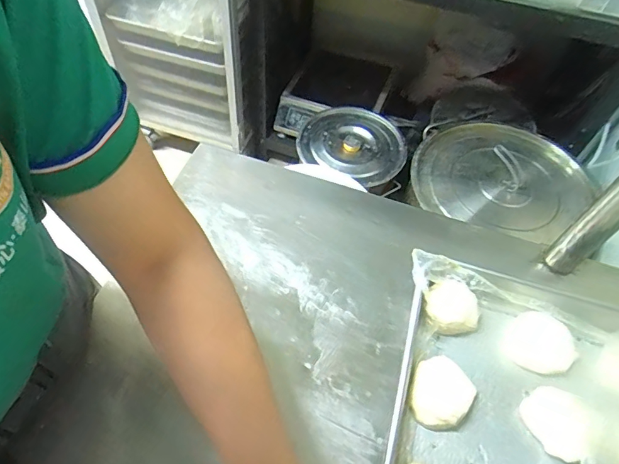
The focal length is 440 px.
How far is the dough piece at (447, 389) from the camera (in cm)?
45.9
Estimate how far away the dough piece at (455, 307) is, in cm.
50.9
